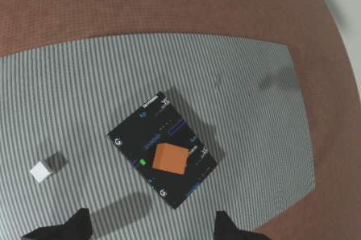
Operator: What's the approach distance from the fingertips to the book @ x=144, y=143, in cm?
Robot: About 27.8 cm.
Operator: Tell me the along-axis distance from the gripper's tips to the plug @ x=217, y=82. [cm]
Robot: About 40.0 cm.
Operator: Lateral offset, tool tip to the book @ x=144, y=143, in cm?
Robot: Left by 3.4 cm.
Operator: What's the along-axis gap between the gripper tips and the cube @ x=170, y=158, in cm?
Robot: About 24.1 cm.
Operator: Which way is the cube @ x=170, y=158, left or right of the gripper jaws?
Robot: Right.
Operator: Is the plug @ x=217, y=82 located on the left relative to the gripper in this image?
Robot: No.
